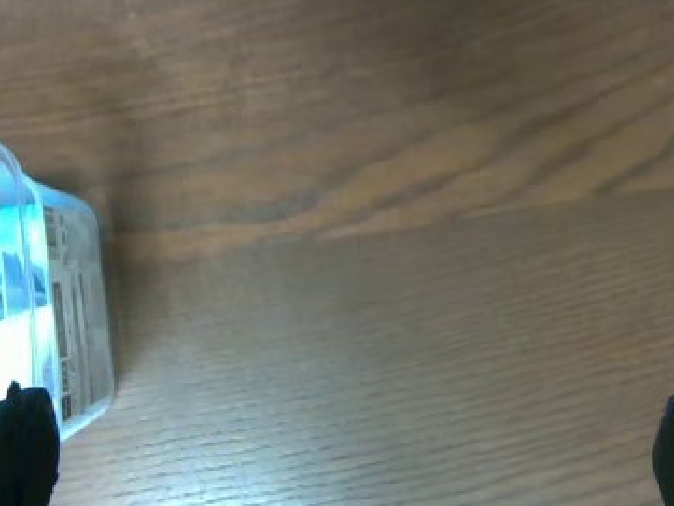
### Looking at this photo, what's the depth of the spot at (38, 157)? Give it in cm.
31.6 cm

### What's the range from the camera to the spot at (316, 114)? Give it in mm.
311 mm

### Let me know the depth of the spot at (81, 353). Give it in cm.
27.5 cm

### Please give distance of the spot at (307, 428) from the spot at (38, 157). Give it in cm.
19.6 cm

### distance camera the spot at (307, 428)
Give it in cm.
30.7 cm

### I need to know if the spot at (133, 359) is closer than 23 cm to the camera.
no

